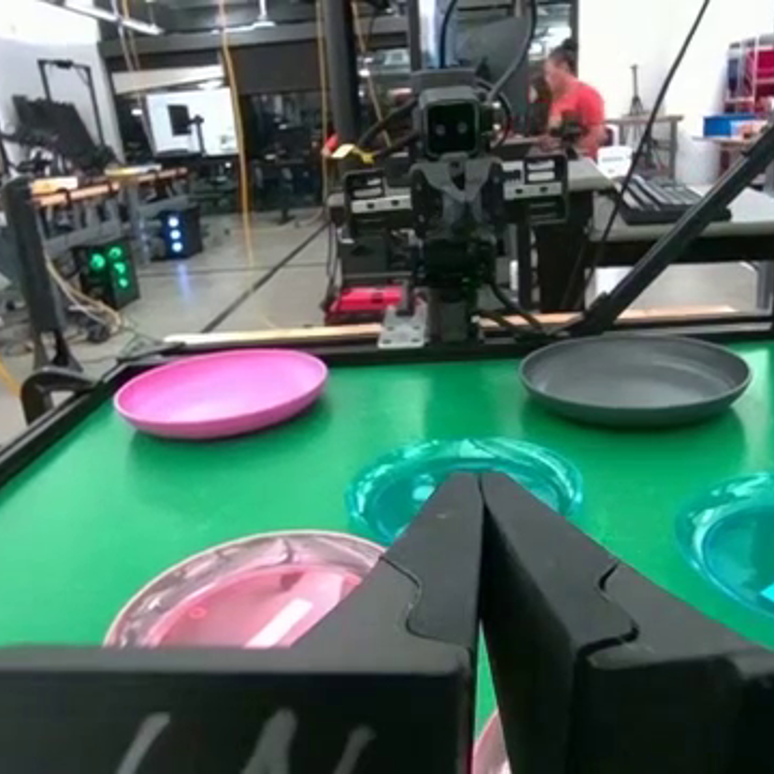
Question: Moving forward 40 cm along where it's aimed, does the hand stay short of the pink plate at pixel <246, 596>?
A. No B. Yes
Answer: A

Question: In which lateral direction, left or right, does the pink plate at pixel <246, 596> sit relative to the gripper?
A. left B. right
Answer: A

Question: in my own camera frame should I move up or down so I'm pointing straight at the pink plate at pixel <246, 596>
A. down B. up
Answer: A

